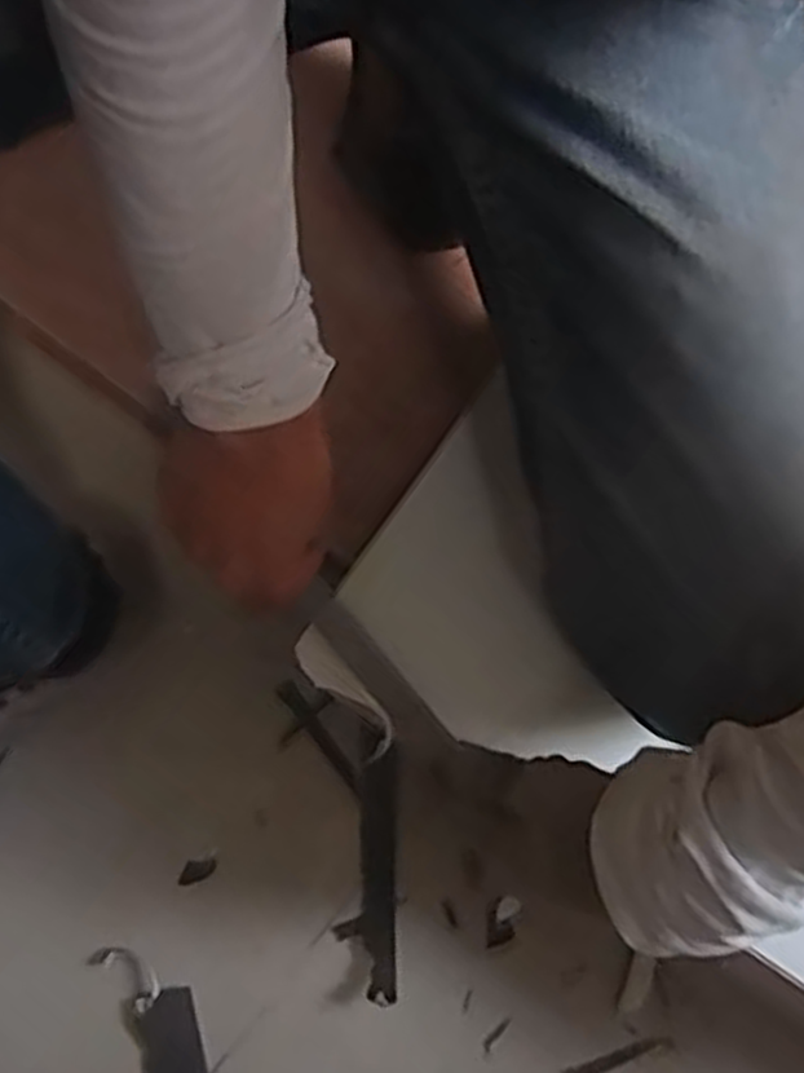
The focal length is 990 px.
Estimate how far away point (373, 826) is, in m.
0.616
